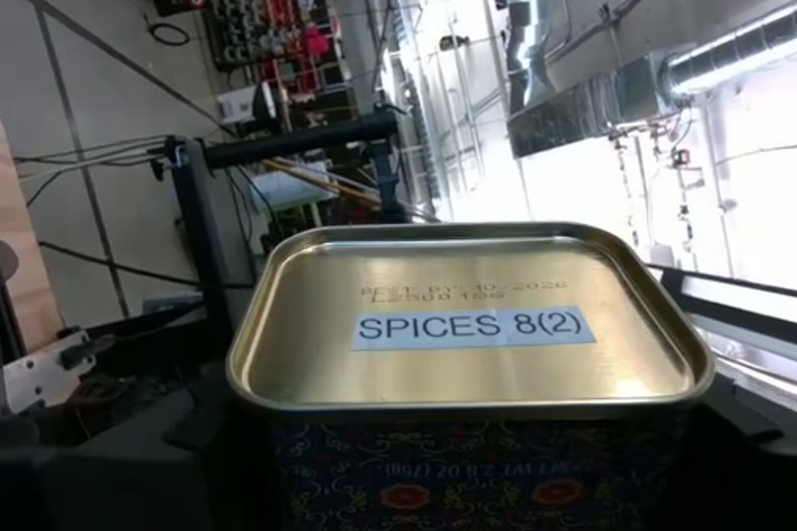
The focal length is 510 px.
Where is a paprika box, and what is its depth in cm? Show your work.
Location: (470, 359)
Edge pixels: (229, 378), (711, 375)
Apparent size = √((711 − 229)² + (378 − 375)²) = 482 px
Physical size ≈ 6.7 cm
Depth = focal length × physical size ÷ apparent size = 510 × 6.7 ÷ 482 = 7.1 cm
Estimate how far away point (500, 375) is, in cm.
7.3
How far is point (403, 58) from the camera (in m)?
4.825
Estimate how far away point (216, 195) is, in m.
1.031
